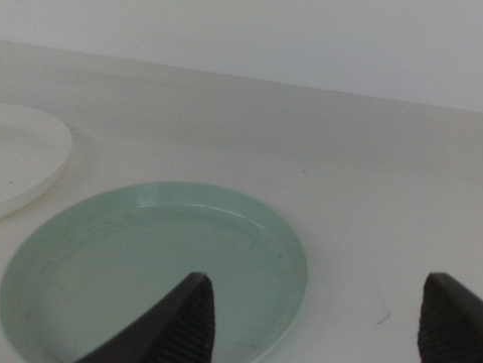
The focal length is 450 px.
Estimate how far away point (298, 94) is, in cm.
61.0
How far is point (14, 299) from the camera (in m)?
0.27
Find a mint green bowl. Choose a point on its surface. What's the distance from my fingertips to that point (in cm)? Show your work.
Where the fingertips would meet: pixel (322, 302), depth ≈ 11.9 cm
Mint green bowl: pixel (108, 256), depth ≈ 32.2 cm
Forward = object depth - fingertip depth = 32.2 - 11.9 = 20.3 cm
Right of the fingertips ≈ -14.0 cm
Down from the fingertips ≈ 2.2 cm
Straight-line distance = √(forward² + right² + down²) = √(20.3² + (-14.0)² + 2.2²) = 24.8 cm
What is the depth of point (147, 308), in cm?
28.9
